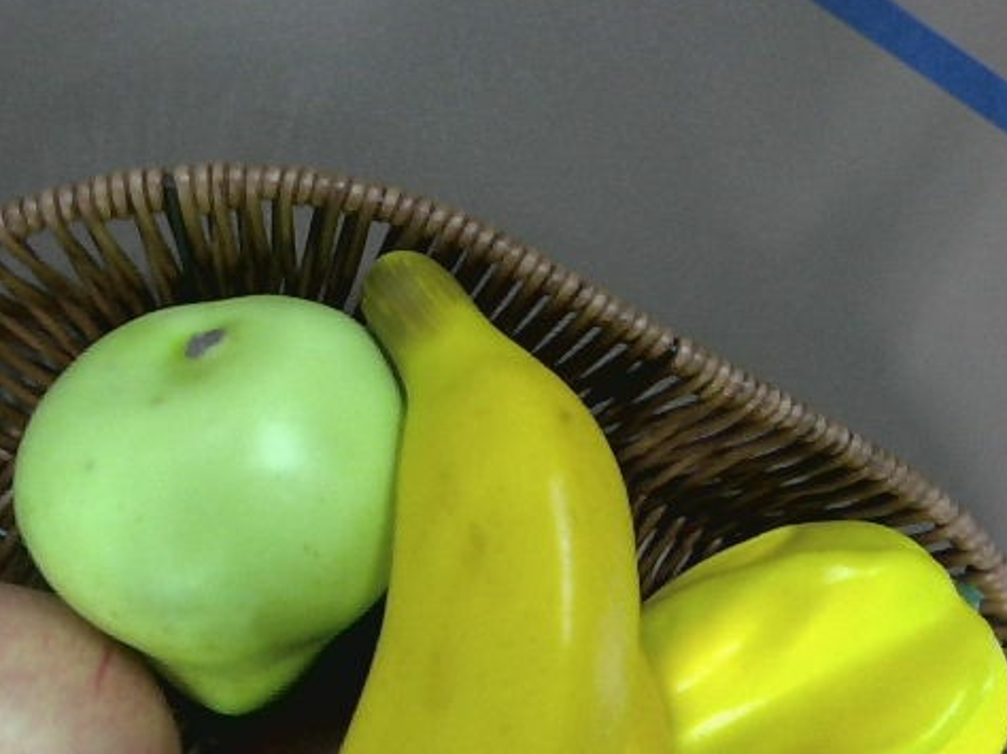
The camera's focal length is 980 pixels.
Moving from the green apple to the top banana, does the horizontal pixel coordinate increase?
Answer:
yes
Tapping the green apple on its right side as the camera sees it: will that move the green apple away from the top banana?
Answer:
yes
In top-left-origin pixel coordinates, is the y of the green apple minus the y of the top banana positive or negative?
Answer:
negative
